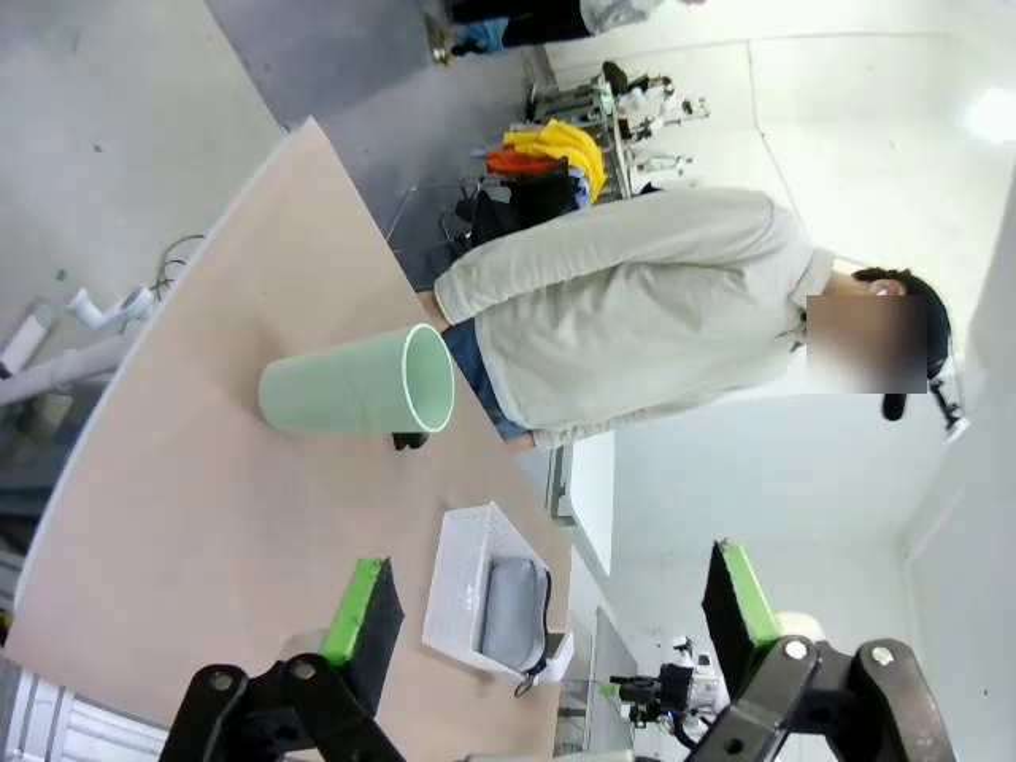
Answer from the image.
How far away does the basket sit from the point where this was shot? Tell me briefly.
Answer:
I'd estimate 72.8cm.
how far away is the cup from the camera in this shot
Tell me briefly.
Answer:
43.0cm or so.
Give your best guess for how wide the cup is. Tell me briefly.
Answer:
It measures about 7.5cm.
